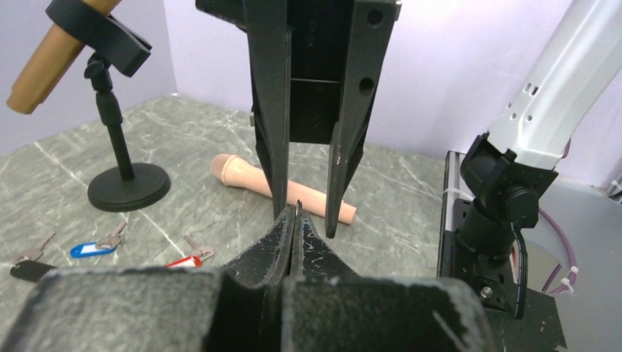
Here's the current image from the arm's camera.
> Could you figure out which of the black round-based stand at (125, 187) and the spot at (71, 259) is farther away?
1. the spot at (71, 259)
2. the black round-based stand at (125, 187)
2. the black round-based stand at (125, 187)
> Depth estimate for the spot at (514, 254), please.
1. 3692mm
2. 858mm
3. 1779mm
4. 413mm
4. 413mm
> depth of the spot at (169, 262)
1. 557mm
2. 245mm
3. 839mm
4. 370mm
4. 370mm
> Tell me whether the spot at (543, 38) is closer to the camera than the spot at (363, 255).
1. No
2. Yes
1. No
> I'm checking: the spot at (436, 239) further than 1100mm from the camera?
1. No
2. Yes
1. No
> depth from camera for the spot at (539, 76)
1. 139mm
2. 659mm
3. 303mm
3. 303mm
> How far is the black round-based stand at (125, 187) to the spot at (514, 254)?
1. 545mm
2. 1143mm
1. 545mm
